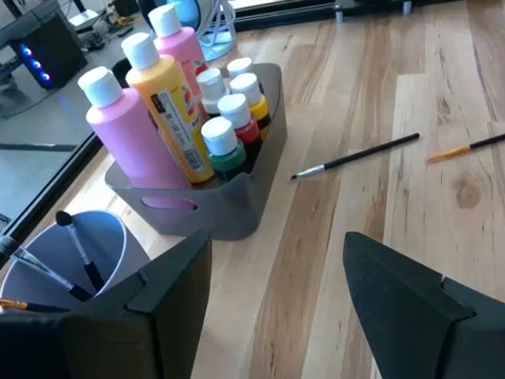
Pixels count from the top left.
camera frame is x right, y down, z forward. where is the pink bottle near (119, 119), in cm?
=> [-10.2, -5.8, 27.2]
